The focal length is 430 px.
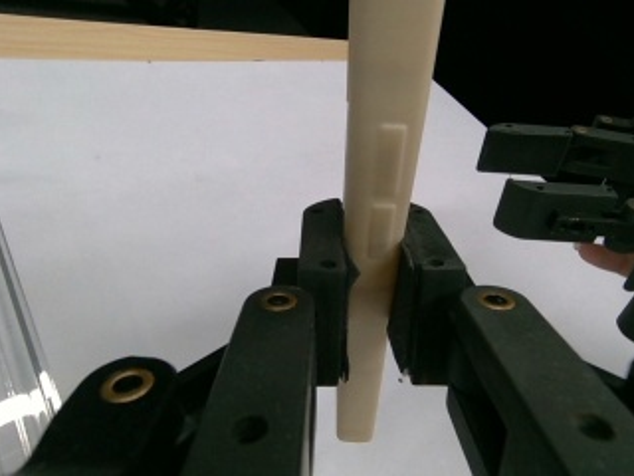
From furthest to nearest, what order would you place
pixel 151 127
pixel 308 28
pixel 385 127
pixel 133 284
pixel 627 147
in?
pixel 308 28 > pixel 151 127 > pixel 133 284 > pixel 627 147 > pixel 385 127

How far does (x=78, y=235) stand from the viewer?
9.59 inches

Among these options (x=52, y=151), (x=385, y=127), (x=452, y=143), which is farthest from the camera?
(x=452, y=143)

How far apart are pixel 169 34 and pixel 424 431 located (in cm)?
44.6

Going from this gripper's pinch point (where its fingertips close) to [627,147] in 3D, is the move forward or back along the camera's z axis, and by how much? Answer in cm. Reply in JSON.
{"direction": "forward", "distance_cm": 8.0}

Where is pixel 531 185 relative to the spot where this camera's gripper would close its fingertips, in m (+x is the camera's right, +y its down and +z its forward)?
(0.067, -0.022, 0.048)

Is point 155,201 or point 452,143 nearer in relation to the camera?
point 155,201

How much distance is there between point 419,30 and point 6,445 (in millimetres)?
206

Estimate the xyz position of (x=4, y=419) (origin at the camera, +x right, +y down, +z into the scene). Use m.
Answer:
(-0.125, 0.073, 0.177)

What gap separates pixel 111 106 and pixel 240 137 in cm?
9.6

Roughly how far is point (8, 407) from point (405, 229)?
183 millimetres

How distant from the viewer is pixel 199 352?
22.4 cm

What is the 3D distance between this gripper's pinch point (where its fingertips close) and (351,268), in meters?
0.020

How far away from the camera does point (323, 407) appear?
0.229m

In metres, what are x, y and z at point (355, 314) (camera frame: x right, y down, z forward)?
(0.009, 0.018, 0.099)

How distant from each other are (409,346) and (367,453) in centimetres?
16.3

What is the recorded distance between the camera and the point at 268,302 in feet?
0.249

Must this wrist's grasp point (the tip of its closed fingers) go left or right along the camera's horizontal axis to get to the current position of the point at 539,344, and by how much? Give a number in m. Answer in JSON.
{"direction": "right", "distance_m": 0.018}

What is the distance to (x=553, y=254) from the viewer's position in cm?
41.7

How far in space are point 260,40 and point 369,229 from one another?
510 mm

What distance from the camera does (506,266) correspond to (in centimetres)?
37.3

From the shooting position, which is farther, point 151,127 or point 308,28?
point 308,28

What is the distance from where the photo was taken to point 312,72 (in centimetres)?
47.7

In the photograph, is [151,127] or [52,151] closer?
[52,151]

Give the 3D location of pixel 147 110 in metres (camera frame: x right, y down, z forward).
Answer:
(-0.129, -0.098, 0.335)

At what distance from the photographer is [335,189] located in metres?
0.356

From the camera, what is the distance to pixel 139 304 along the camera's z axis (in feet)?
0.753
